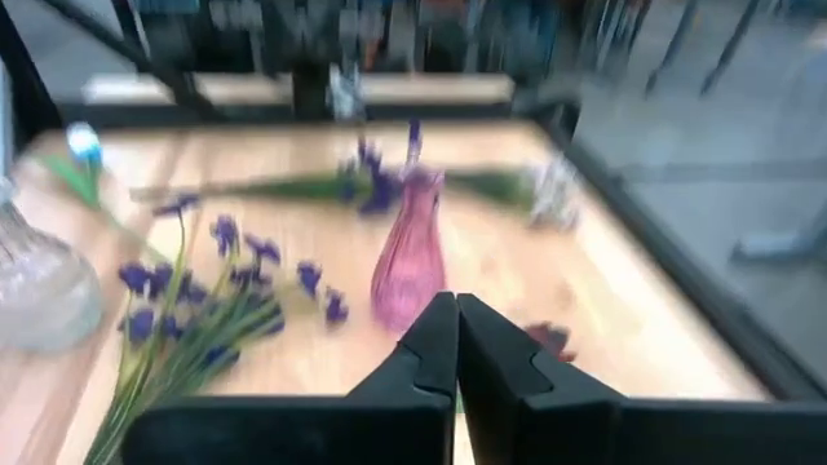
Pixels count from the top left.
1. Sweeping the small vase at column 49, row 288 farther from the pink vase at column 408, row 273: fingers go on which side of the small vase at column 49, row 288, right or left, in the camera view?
right
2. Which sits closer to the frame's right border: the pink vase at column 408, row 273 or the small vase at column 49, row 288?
the pink vase
